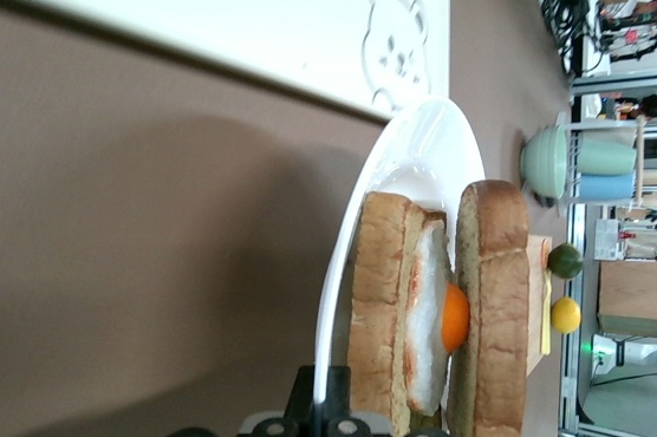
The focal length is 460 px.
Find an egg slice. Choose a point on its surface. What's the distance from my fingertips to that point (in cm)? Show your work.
Where the fingertips would meet: at (322, 393), depth ≈ 16.4 cm
Egg slice: at (437, 306), depth ≈ 18.6 cm
Forward = object depth − fingertip depth = 18.6 − 16.4 = 2.2 cm
Right of the fingertips ≈ 4.5 cm
Down from the fingertips ≈ -2.7 cm
Total distance = √(forward² + right² + down²) = √(2.2² + 4.5² + (-2.7)²) = 5.7 cm
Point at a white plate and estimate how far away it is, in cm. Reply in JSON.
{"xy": [424, 158], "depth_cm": 22.3}
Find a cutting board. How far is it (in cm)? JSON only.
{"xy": [538, 279], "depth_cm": 81.3}
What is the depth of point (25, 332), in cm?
13.8
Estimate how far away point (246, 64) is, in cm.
21.2
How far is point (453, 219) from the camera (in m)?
0.244
